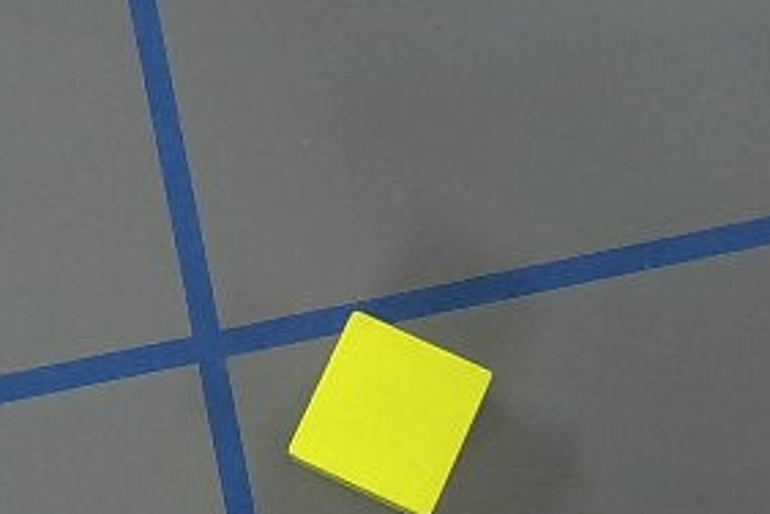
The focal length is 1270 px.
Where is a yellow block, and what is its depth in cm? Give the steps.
Position in the image: (391, 406)
Opposite edges: (356, 488), (423, 342)
Apparent size = sqrt((423 - 356)**2 + (488 - 342)**2) = 161 px
Actual size ~ 5.0 cm
Depth = focal length * actual size / apparent size = 1270 * 5.0 / 161 = 39.4 cm
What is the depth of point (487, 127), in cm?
45.6
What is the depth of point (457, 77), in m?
0.459
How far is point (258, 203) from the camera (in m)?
0.453
